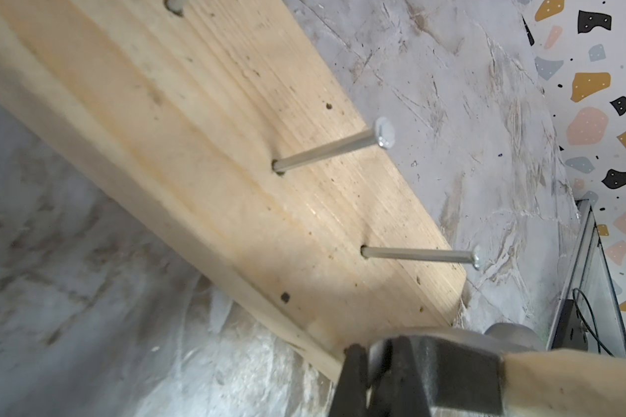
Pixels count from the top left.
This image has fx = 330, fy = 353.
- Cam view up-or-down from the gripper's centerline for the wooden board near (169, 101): up
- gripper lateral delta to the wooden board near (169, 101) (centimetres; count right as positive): -5
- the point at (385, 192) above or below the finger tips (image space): above
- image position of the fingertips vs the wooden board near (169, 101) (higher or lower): lower
